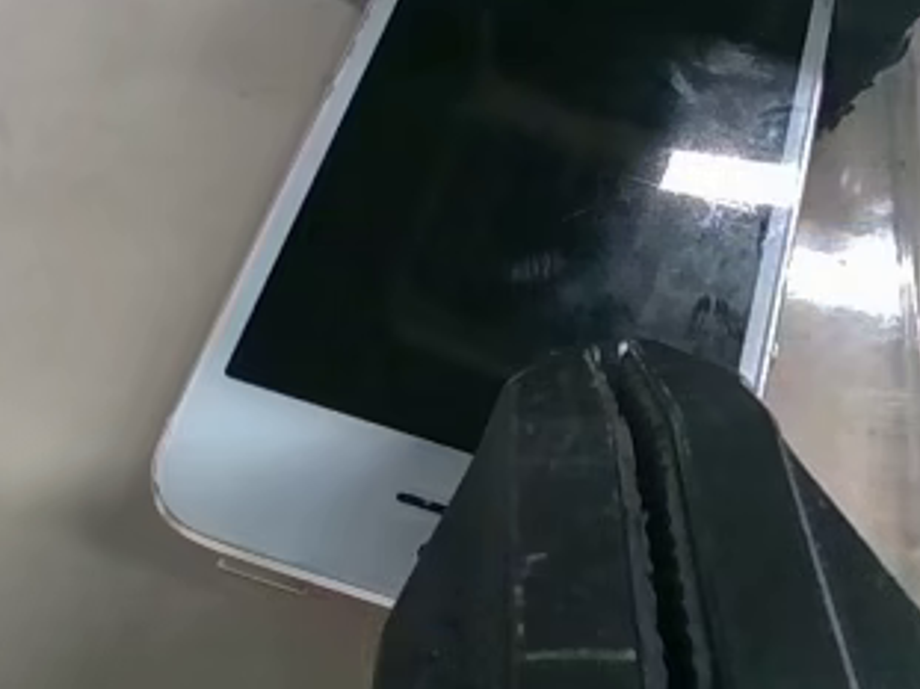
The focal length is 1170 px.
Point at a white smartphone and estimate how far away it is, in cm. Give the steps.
Location: (557, 146)
Edge pixels: (318, 113), (773, 328)
Size in the image = sqrt((773 - 318)^2 + (328 - 113)^2) = 503 px
True size: about 5.4 cm
Distance from the camera = focal length * true size / size in the image = 1170 * 5.4 / 503 = 12.6 cm
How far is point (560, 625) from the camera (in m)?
0.06
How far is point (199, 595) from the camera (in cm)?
11.8
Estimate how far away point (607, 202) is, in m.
0.12
